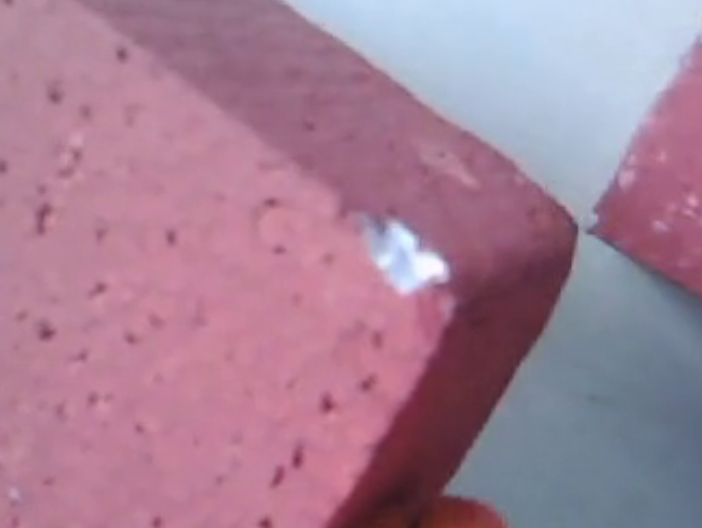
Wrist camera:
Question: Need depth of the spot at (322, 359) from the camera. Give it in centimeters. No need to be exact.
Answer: The spot at (322, 359) appears at a camera distance of 10 cm.

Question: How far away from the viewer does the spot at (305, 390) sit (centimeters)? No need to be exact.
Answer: Measured from the camera, the spot at (305, 390) is 10 cm away.

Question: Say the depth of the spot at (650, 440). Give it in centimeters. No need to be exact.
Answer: From the viewpoint of this photo, the spot at (650, 440) is 22 cm away.

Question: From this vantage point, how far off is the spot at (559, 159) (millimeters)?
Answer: The spot at (559, 159) is at a depth of 233 mm.

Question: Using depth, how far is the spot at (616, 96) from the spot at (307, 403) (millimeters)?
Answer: The distance from the spot at (616, 96) to the spot at (307, 403) is 152 mm.

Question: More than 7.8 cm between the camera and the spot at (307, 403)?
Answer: Yes.

